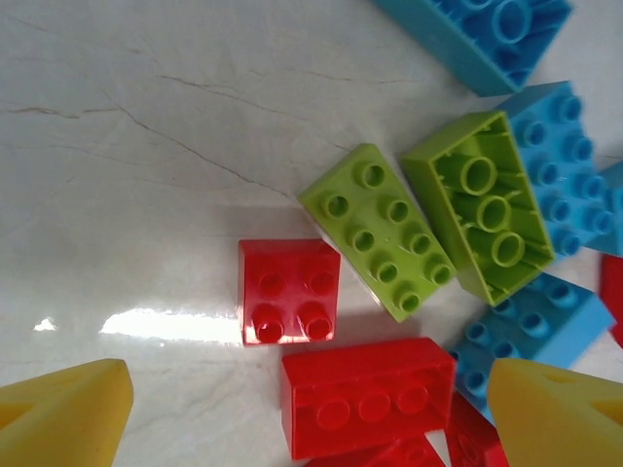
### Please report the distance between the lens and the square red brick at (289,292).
The depth is 12.4 cm.

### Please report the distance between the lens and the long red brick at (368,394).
The depth is 13.9 cm.

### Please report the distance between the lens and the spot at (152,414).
The depth is 14.2 cm.

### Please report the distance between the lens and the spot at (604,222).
The depth is 14.9 cm.

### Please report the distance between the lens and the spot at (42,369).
The depth is 12.8 cm.

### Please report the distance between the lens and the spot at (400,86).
The depth is 13.6 cm.

